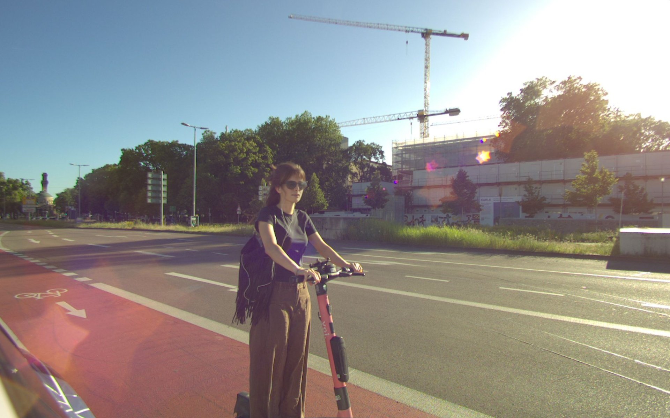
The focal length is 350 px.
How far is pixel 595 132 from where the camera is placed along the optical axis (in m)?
50.7

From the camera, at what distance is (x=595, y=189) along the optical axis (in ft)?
78.5

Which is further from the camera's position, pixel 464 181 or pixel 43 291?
pixel 464 181

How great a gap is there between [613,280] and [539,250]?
14.6 ft

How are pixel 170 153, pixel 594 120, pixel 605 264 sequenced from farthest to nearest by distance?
pixel 170 153 → pixel 594 120 → pixel 605 264

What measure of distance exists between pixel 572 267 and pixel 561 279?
1.84 metres

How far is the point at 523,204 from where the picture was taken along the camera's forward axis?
41.3 metres

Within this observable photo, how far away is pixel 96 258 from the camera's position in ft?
39.6

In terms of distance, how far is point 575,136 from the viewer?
49951mm

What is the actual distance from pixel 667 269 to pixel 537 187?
1449 inches

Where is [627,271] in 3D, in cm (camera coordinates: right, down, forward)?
(673, 139, 786)

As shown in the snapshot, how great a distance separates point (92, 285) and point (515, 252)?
38.9 ft

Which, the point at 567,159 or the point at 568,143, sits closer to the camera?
the point at 567,159

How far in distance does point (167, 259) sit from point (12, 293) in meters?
4.72

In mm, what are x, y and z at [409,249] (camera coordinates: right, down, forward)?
(3023, 1539, 13236)

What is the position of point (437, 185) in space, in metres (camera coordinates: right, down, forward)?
(15.72, -3.13, 50.80)

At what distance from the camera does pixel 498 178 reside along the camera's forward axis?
1825 inches

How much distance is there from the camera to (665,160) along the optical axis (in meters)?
36.5

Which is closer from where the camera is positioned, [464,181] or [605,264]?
[605,264]

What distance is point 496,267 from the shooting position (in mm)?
8586

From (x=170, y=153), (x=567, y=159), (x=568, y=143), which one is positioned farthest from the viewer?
(x=170, y=153)

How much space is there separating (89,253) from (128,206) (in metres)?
73.2

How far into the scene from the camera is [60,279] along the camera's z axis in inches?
320
